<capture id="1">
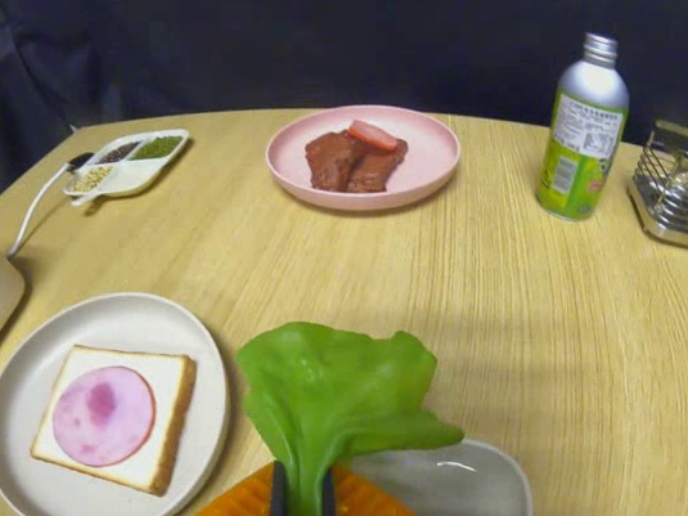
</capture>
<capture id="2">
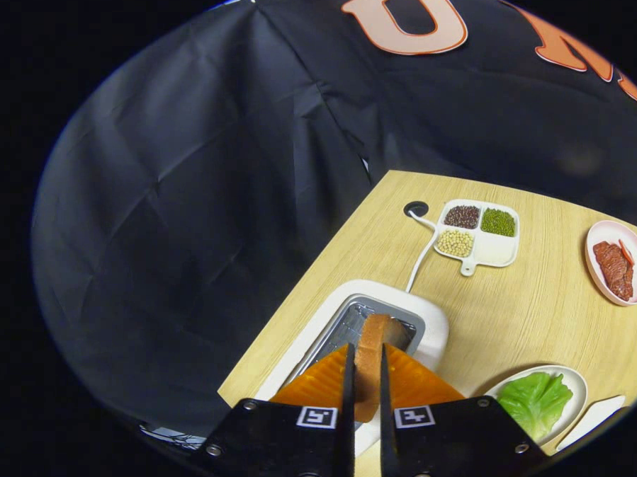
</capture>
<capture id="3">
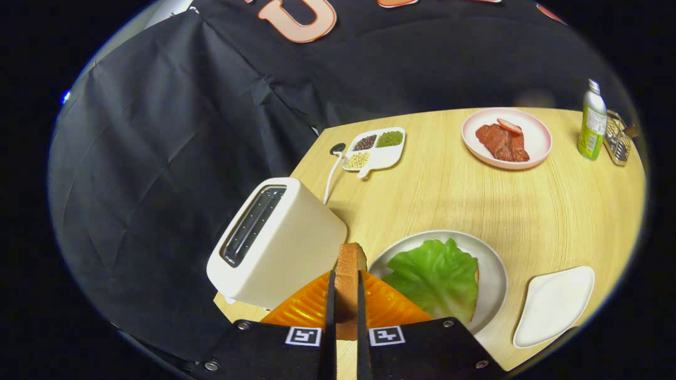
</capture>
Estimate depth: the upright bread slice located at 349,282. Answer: 119 millimeters.
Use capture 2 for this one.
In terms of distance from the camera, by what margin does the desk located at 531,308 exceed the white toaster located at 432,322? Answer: 64 millimeters.
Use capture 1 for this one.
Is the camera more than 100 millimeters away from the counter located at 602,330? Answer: Yes.
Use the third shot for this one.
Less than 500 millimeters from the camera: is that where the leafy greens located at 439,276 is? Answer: Yes.
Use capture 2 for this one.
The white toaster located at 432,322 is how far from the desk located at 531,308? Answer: 234 millimeters.
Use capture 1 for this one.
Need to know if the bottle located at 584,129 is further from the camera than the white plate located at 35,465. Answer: Yes.
